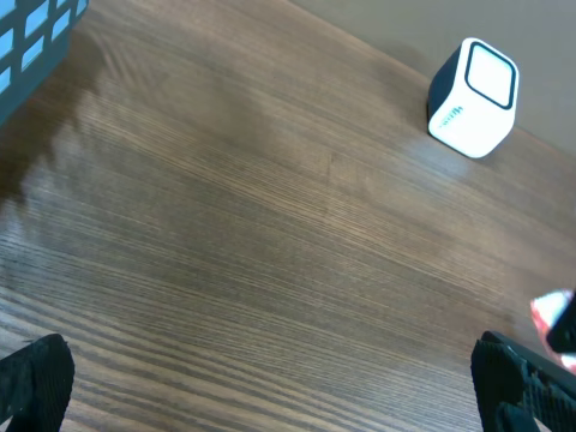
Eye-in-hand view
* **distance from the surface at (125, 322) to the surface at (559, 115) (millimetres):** 698
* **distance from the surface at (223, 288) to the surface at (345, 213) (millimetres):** 135
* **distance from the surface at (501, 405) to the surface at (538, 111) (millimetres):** 676
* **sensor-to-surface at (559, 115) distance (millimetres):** 624
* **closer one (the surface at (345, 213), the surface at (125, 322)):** surface at (125, 322)
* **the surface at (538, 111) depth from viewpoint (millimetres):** 624
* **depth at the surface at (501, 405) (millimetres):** 83
